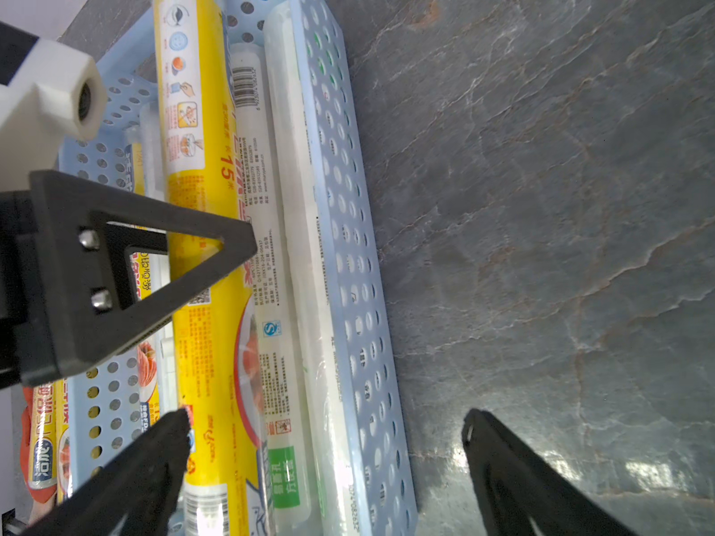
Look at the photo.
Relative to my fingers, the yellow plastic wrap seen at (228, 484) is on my left.
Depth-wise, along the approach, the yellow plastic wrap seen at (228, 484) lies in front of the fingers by 1.2 cm.
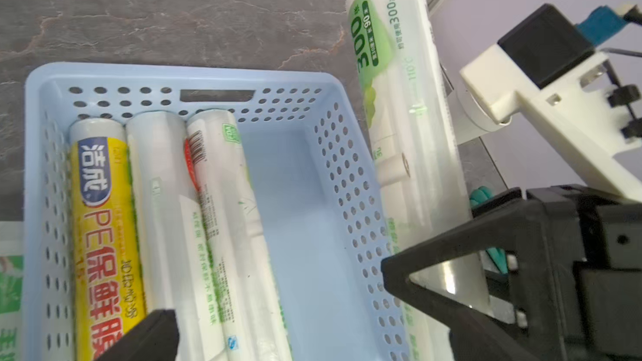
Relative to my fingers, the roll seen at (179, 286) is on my left.
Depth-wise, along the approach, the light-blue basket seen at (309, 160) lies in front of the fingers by 25.7 cm.
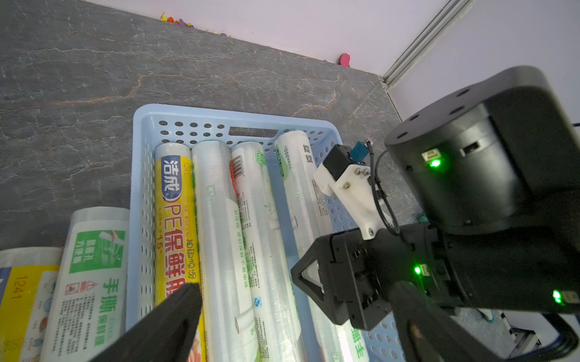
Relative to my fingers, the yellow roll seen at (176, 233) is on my left.
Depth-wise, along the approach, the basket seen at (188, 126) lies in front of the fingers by 17.1 cm.
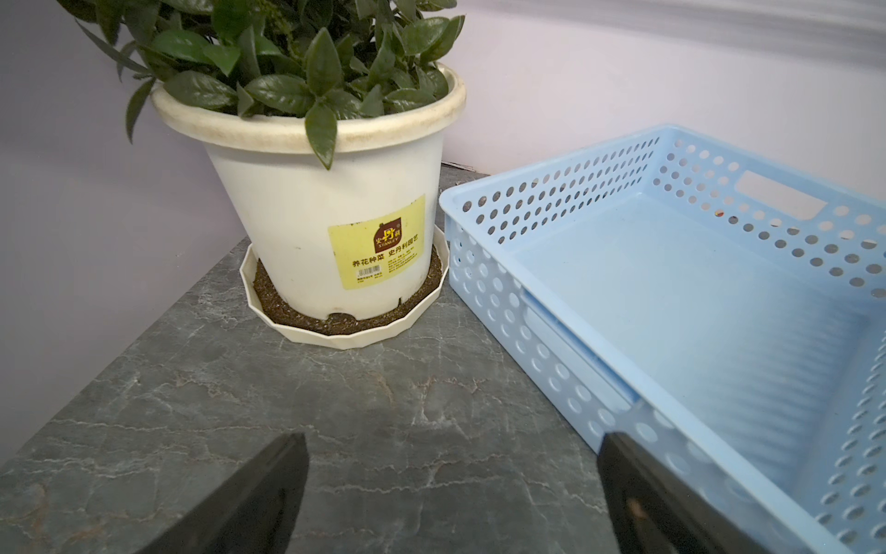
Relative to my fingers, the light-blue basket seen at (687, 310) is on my right.
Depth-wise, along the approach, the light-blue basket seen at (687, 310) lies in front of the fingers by 16.7 cm.
